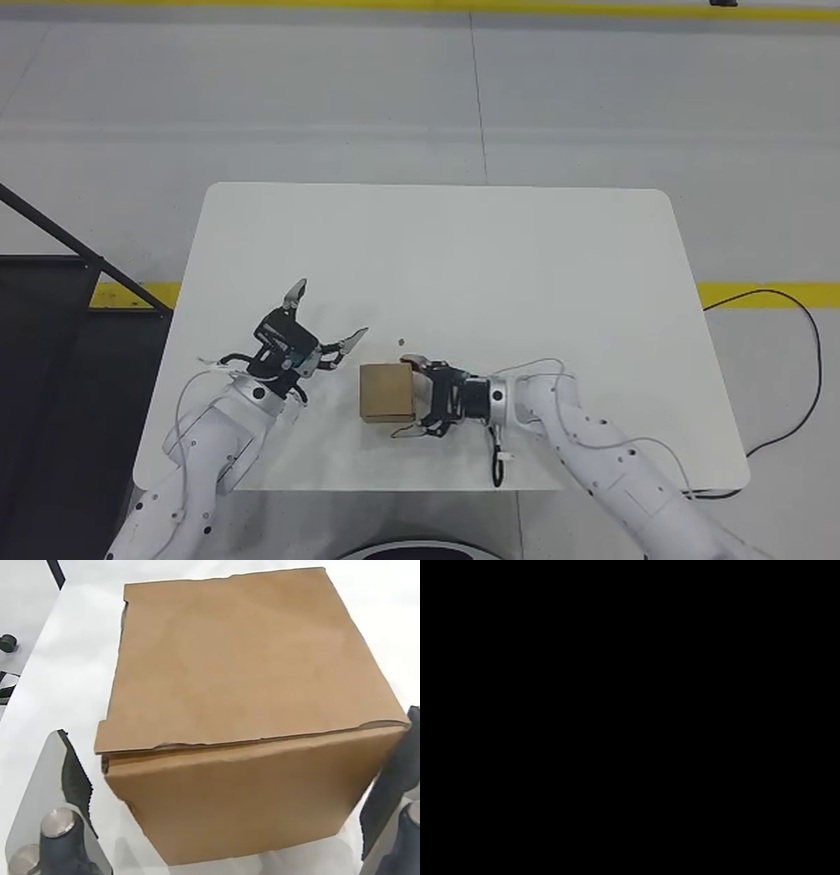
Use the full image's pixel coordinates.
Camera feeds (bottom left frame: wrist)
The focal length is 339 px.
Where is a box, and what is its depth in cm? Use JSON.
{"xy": [237, 666], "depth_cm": 9.5}
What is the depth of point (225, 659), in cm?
9.7
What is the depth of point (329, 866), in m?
0.142
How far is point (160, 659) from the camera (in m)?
0.098
